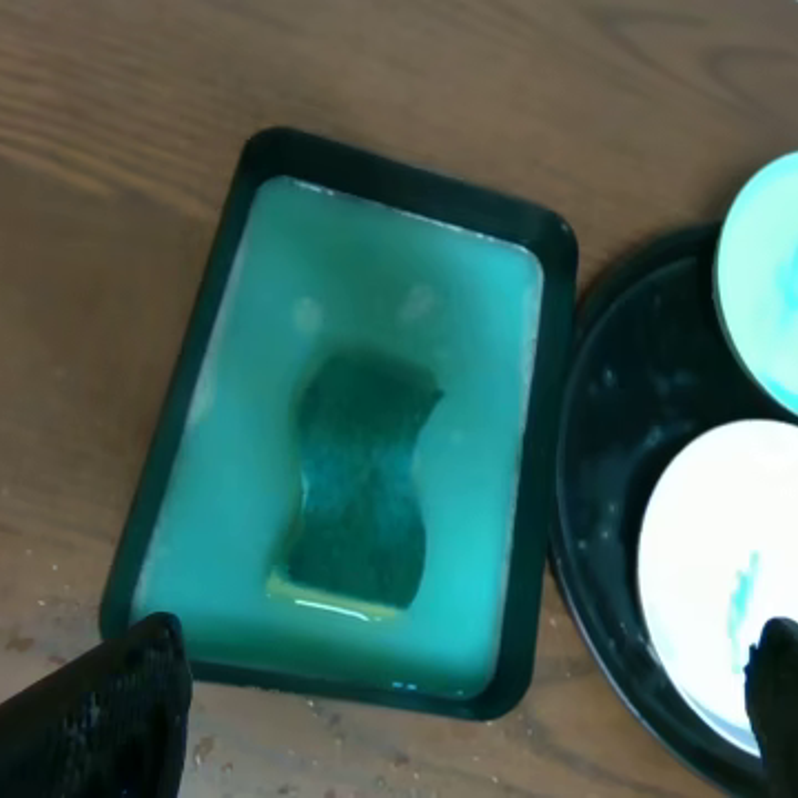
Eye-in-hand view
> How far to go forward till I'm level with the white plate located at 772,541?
11 inches.
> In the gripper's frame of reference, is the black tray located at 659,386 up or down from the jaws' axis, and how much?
Down by 4 inches.
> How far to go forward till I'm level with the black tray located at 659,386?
13 inches.
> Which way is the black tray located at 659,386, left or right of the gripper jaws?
Right.
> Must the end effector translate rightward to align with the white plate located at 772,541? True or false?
True.
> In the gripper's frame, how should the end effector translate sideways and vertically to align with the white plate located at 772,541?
Right by 7 inches, down by 7 inches.
